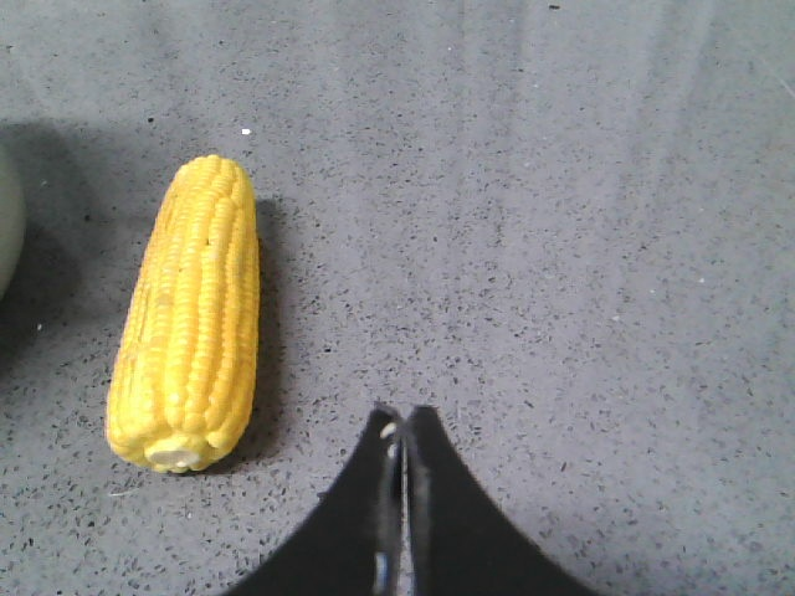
I'm wondering whether the corn is less wide than 0.074 metres. (yes/no) -> yes
Say the depth of the corn. Tell me briefly. -> In camera coordinates, the corn has a depth of 0.23 metres.
